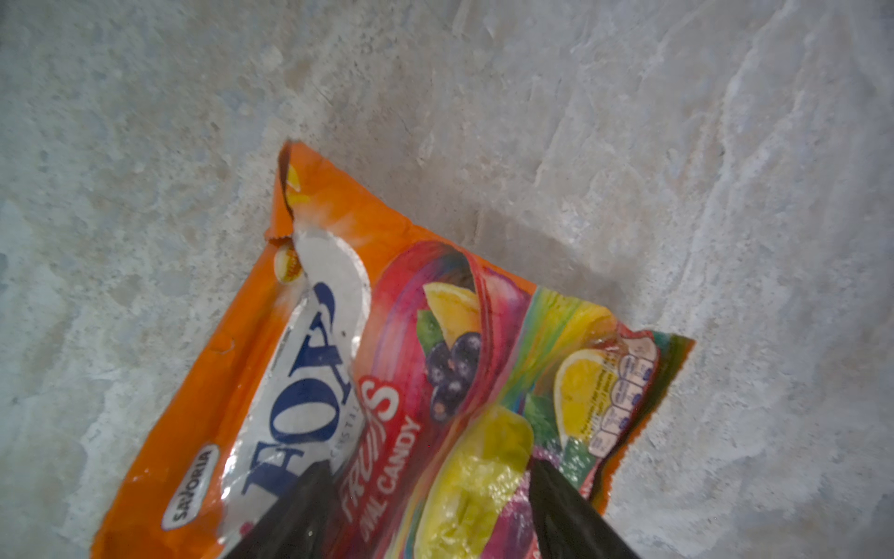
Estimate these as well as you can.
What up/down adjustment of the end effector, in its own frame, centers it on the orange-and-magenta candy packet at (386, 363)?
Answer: up: 39 millimetres
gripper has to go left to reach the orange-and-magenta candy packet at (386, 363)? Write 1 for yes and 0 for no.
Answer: 1
